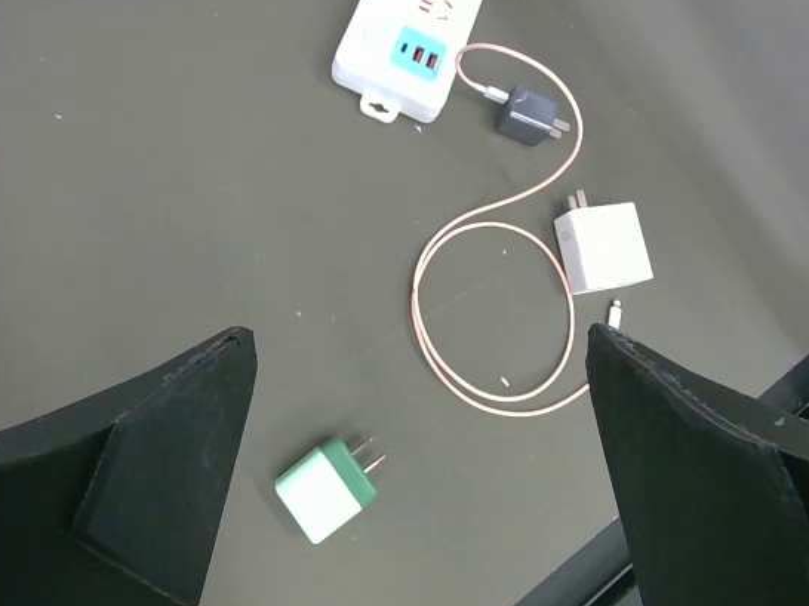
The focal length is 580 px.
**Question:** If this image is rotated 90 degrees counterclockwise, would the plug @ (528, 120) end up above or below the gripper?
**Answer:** Above.

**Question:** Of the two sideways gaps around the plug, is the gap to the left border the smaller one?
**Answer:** No.

